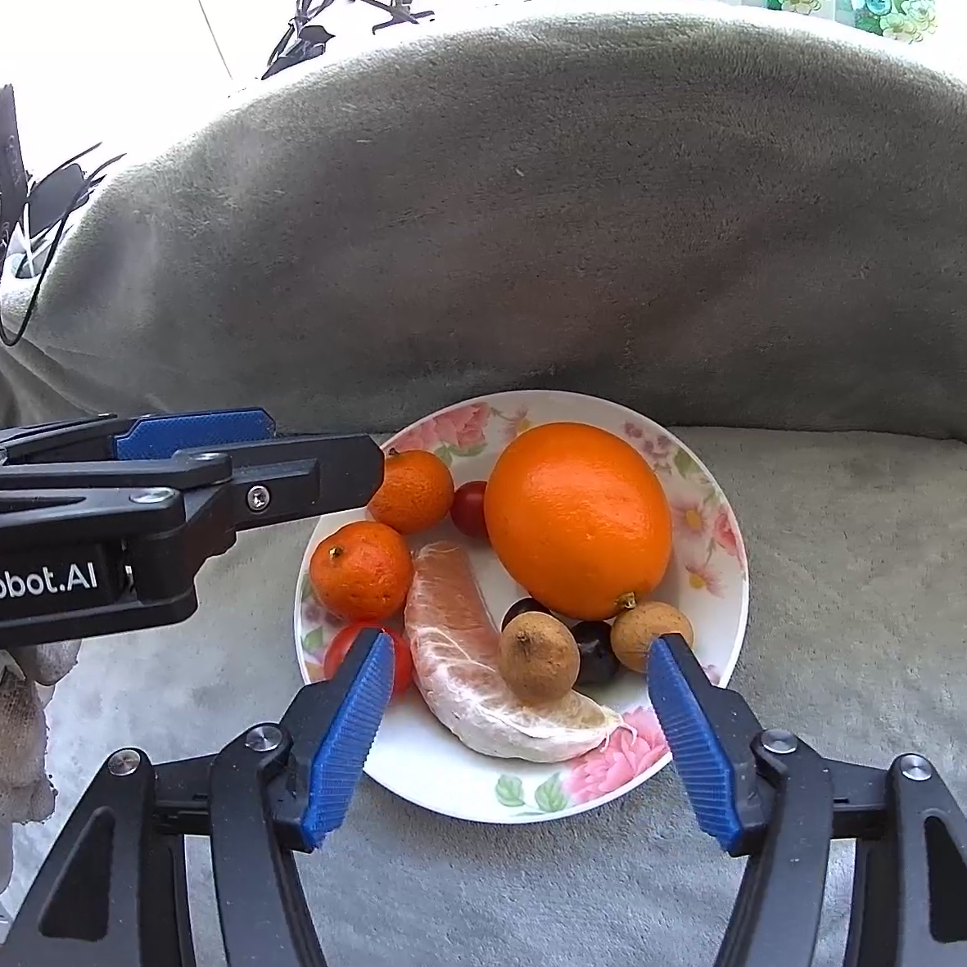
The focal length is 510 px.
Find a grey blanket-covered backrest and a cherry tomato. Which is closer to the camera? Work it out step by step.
Grey blanket-covered backrest: at (725, 218), depth ≈ 14.0 cm
Cherry tomato: at (470, 499), depth ≈ 21.3 cm
Compare the depths: 14.0 < 21.3
Answer: grey blanket-covered backrest
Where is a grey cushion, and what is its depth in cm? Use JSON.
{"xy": [575, 934], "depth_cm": 13.5}
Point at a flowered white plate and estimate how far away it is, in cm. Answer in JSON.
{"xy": [420, 761], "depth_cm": 16.2}
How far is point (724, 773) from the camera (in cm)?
6.7
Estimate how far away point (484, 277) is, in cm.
18.3
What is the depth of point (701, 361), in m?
0.203
